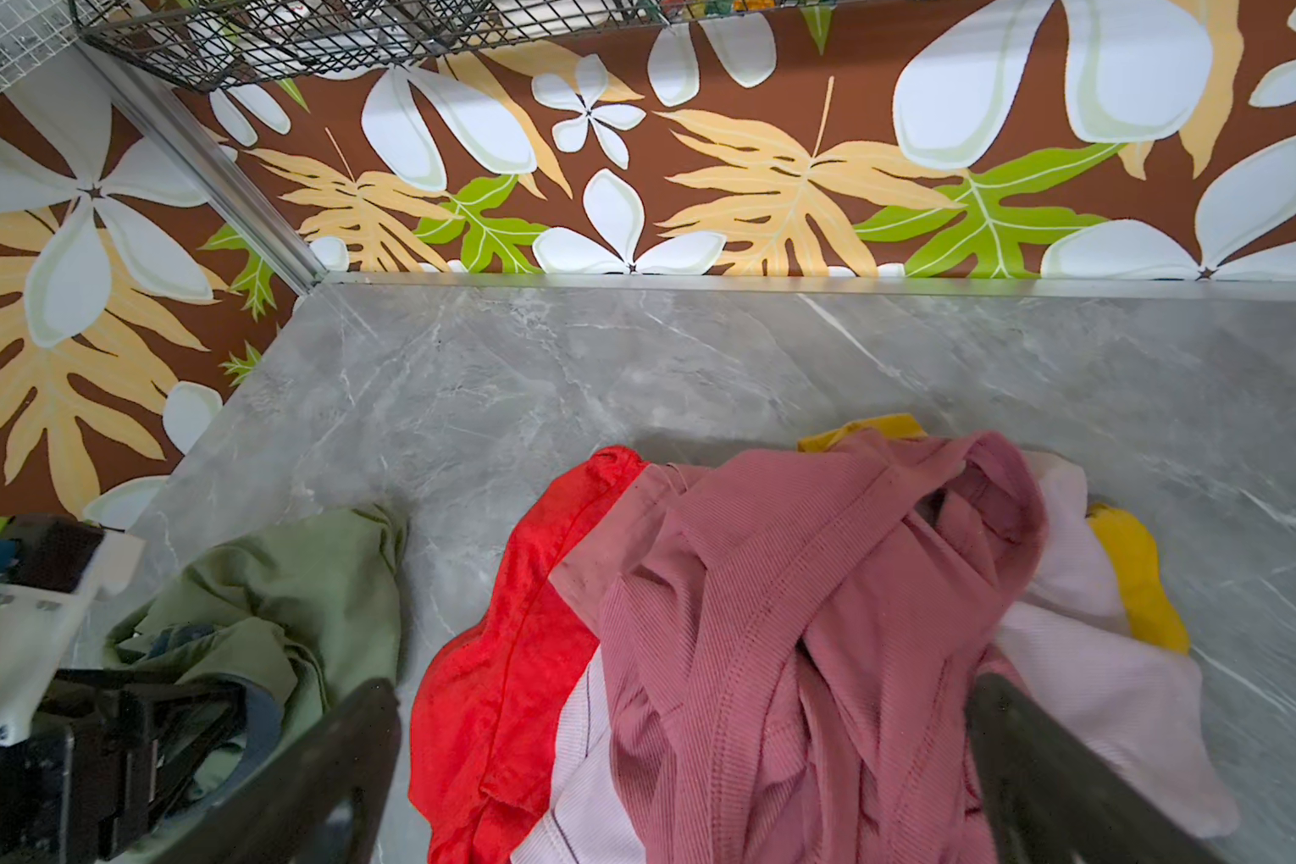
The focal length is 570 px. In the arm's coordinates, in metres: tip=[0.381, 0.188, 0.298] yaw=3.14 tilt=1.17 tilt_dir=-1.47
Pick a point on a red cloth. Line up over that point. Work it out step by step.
Red cloth: at (490, 697)
Spot straight below the gripper: (779, 812)
Error right in the picture ≈ -0.161 m
Error up in the picture ≈ 0.058 m
Picture right, in the arm's axes = (cos(yaw), sin(yaw)) = (cos(3.14), sin(3.14)) = (-1.000, 0.002)
Picture up, in the arm's axes = (-sin(yaw), cos(yaw)) = (-0.002, -1.000)
Move = error right · picture right + error up · picture up = -0.161 · (-1.000, 0.002) + 0.058 · (-0.002, -1.000) = (0.161, -0.058) m
Goal = tip + move = (0.381, 0.188) + (0.161, -0.058) = (0.542, 0.130) m
Distance to move = √(0.161² + (-0.058)²) = 0.171 m
Already lined up (within 0.02 m)? 0.171 ≥ 0.02, so no
